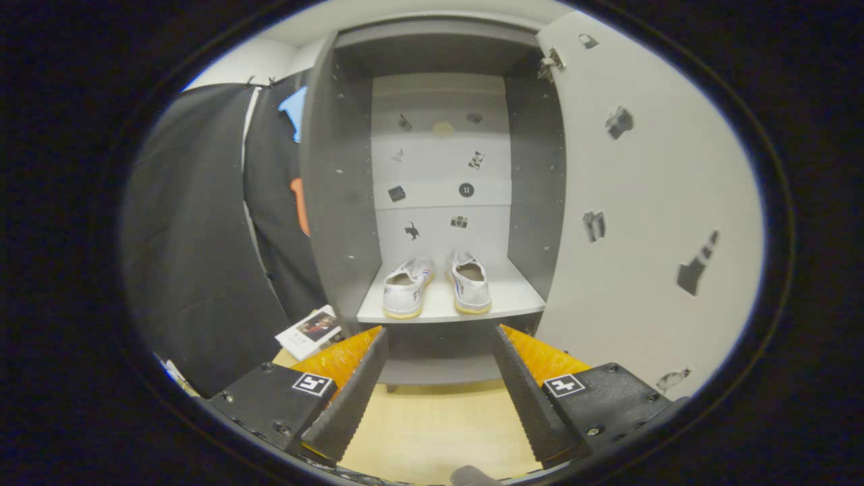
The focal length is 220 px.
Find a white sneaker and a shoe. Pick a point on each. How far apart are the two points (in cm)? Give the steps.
White sneaker: pixel (400, 301), depth ≈ 33.7 cm
Shoe: pixel (472, 301), depth ≈ 33.9 cm
Gap across the image ≈ 11.7 cm
Depth gap = 33.9 - 33.7 = 0.2 cm
Distance = sqrt(gap across the image^2 + depth gap^2) = sqrt(11.7^2 + 0.2^2) = 11.7 cm
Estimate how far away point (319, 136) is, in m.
0.25
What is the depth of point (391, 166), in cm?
51.1
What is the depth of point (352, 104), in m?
0.34
